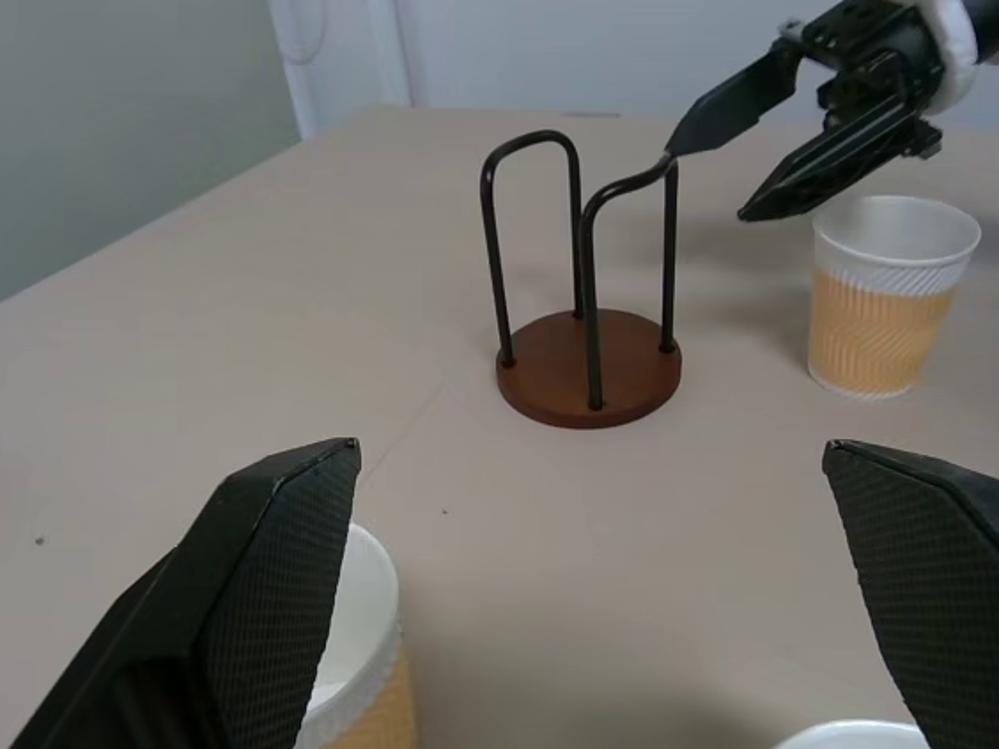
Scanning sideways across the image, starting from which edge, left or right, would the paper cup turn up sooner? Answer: right
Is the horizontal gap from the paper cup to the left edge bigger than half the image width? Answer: yes
